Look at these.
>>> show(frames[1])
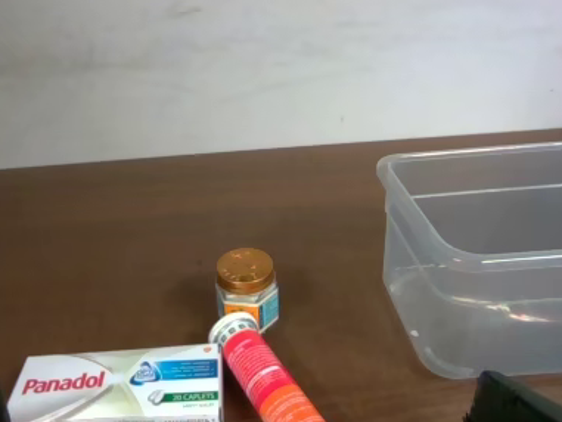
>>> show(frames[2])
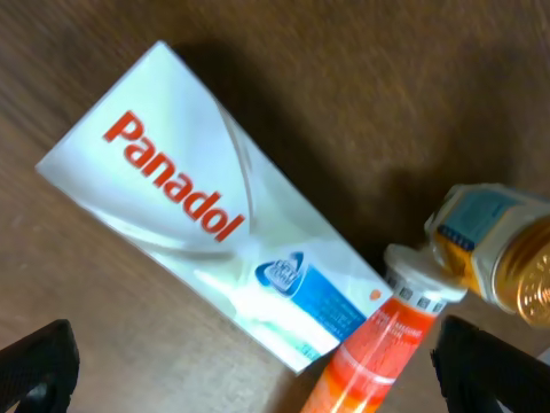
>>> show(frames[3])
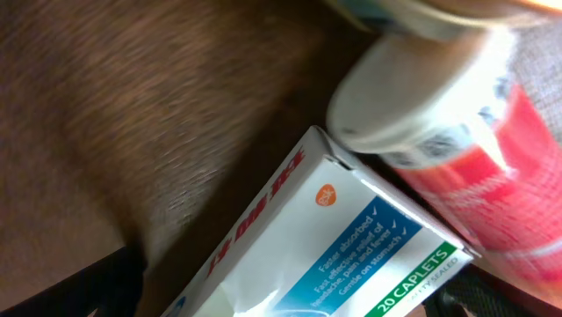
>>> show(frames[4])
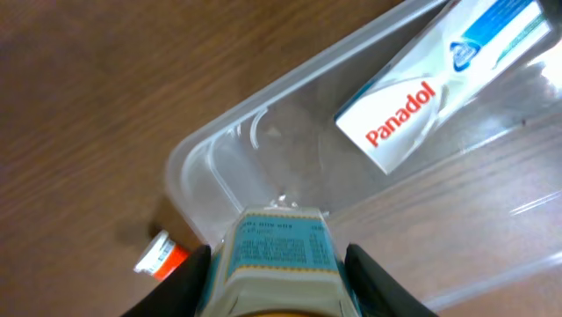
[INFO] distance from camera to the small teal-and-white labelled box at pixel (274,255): 72 mm.
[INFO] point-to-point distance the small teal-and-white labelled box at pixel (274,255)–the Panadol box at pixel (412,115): 145 mm.
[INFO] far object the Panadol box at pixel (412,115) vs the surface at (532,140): The surface at (532,140).
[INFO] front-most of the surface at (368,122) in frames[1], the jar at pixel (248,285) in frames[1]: The jar at pixel (248,285) in frames[1].
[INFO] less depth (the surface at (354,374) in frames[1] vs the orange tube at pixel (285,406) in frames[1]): The orange tube at pixel (285,406) in frames[1].
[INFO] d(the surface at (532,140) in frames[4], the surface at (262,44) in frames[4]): 214 mm.
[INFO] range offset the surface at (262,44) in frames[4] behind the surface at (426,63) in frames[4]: 30 mm.
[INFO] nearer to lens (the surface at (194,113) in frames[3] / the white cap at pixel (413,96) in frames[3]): The white cap at pixel (413,96) in frames[3].
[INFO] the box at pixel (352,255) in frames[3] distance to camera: 68 mm.
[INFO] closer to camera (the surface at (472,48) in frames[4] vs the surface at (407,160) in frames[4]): The surface at (472,48) in frames[4].
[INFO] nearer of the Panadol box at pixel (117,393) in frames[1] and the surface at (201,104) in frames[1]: The Panadol box at pixel (117,393) in frames[1].
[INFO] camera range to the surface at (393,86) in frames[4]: 174 mm.
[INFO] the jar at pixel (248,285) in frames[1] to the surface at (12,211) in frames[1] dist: 336 mm.
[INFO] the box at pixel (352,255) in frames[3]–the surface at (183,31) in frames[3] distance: 67 mm.
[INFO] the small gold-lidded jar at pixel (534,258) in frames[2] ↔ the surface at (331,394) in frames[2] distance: 95 mm.
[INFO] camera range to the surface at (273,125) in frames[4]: 216 mm.
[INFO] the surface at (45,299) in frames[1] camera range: 372 mm.
